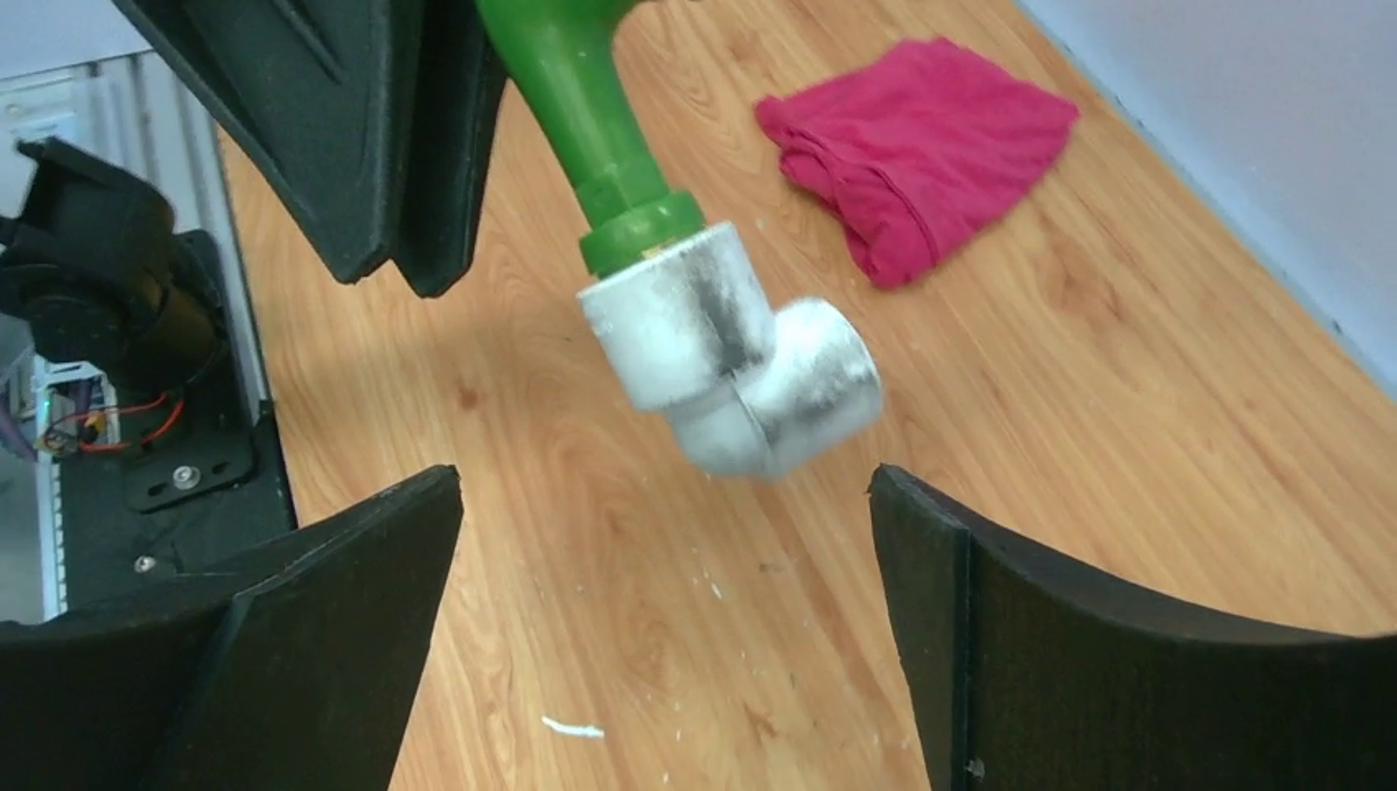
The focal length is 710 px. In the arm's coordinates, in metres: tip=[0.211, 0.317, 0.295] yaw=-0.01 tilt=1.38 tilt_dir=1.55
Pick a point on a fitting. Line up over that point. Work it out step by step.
Fitting: at (733, 363)
Where the gripper would land: (641, 674)
Error right in the picture ≈ 0.013 m
Error up in the picture ≈ 0.016 m
Picture right, in the arm's axes = (cos(yaw), sin(yaw)) = (cos(-0.01), sin(-0.01)) = (1.000, -0.010)
Picture up, in the arm's axes = (-sin(yaw), cos(yaw)) = (0.010, 1.000)
Move = error right × picture right + error up × picture up = 0.013 × (1.000, -0.010) + 0.016 × (0.010, 1.000) = (0.013, 0.016) m
Target = tip + move = (0.211, 0.317) + (0.013, 0.016) = (0.224, 0.333) m
Length of the move = √(0.013² + 0.016²) = 0.021 m
Lined up before the move (within 0.02 m)? 0.021 ≥ 0.02, so no
